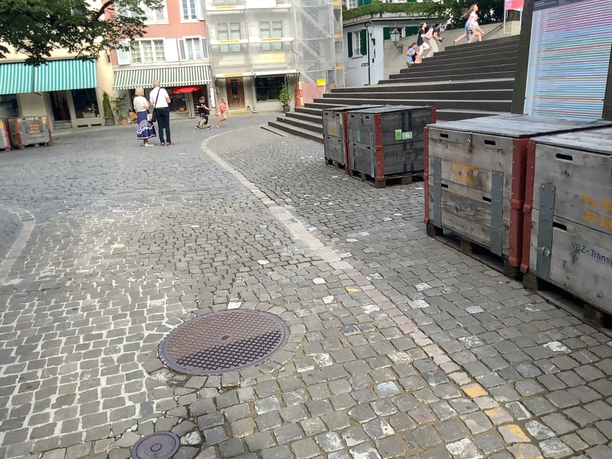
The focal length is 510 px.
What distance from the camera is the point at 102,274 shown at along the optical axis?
156 inches

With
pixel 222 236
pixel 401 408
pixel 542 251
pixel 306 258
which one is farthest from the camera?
pixel 222 236

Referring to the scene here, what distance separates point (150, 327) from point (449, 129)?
258 centimetres

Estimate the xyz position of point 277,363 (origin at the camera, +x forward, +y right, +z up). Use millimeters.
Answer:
(2621, -121, -690)

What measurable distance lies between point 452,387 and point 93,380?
69.2 inches

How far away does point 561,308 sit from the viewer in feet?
9.58

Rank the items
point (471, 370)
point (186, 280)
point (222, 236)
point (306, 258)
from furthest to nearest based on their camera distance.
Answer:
1. point (222, 236)
2. point (306, 258)
3. point (186, 280)
4. point (471, 370)

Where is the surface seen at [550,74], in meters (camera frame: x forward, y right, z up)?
(4.19, 2.06, 1.28)

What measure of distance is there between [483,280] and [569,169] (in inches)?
37.8

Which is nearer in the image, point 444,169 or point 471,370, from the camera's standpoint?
point 471,370

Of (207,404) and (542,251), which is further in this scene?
(542,251)

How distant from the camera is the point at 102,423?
2.23 metres

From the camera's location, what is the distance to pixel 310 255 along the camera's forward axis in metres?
4.19

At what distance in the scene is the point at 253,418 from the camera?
86.7 inches

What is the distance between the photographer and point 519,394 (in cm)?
223

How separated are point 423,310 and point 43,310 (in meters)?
2.47

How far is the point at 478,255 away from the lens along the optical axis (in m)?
3.79

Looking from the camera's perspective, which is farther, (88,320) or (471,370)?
(88,320)

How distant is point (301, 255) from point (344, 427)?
219cm

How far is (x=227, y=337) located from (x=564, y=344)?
179 centimetres

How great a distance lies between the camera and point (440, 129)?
13.0ft

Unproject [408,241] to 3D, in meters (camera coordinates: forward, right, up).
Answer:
(4.34, 0.92, -0.10)

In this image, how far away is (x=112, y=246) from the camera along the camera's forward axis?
4668mm
